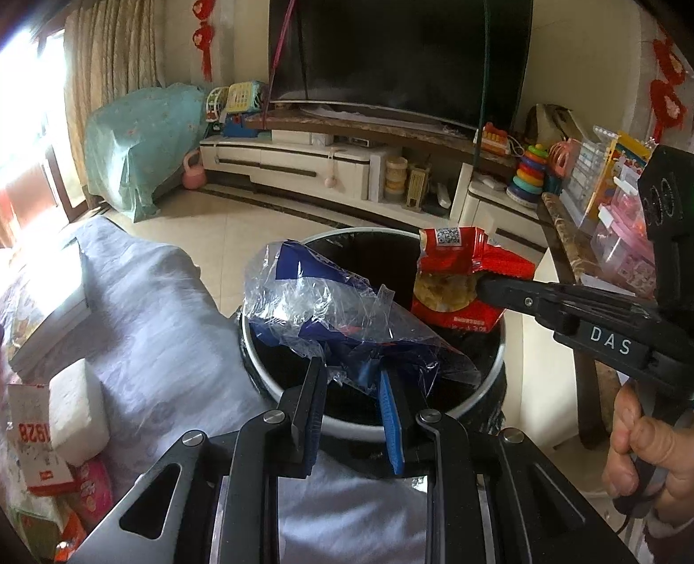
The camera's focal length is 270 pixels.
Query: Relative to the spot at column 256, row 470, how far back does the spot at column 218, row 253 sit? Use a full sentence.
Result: The depth of the spot at column 218, row 253 exceeds that of the spot at column 256, row 470 by 1025mm.
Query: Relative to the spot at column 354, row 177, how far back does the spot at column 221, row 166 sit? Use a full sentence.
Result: The depth of the spot at column 221, row 166 exceeds that of the spot at column 354, row 177 by 320mm.
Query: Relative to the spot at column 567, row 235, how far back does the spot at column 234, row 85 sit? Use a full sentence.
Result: The depth of the spot at column 234, row 85 exceeds that of the spot at column 567, row 235 by 719mm.
